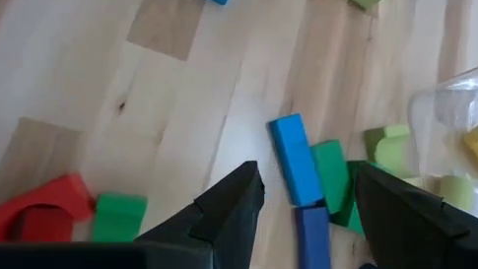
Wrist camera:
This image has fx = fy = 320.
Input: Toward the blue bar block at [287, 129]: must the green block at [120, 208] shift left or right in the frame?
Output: right
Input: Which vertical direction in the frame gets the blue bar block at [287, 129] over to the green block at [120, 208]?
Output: down
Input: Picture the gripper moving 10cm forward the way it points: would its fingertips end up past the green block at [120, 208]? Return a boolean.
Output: true
